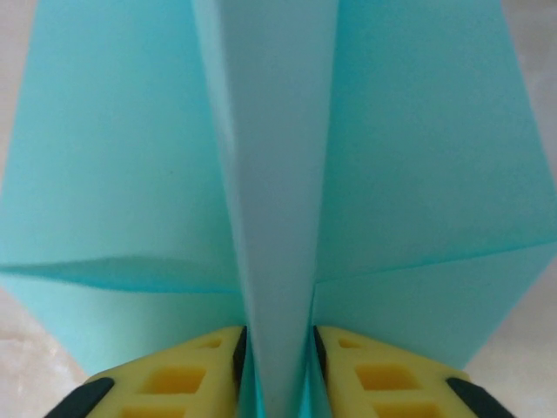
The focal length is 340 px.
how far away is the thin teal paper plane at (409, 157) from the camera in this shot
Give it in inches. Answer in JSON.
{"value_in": 3.4}
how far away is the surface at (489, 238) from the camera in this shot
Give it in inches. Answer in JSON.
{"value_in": 3.4}
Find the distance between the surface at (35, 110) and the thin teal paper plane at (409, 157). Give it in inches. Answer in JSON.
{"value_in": 4.1}
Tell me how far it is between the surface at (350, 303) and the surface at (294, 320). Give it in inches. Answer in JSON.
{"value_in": 0.6}
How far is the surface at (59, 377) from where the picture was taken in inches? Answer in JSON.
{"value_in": 4.3}
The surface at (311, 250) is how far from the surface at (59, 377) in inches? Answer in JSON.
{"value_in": 3.6}
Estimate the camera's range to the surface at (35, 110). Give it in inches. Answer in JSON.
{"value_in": 3.8}
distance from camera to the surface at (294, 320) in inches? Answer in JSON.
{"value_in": 3.6}
